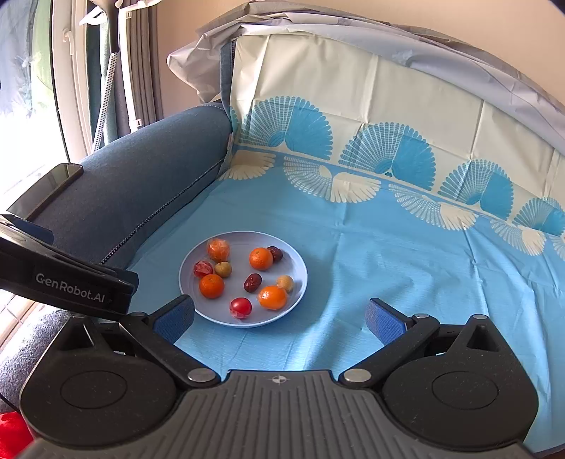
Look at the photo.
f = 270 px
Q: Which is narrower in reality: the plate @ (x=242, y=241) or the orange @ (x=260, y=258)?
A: orange
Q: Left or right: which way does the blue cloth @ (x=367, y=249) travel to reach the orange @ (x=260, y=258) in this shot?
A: left
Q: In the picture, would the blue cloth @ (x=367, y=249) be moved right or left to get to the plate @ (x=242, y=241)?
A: left
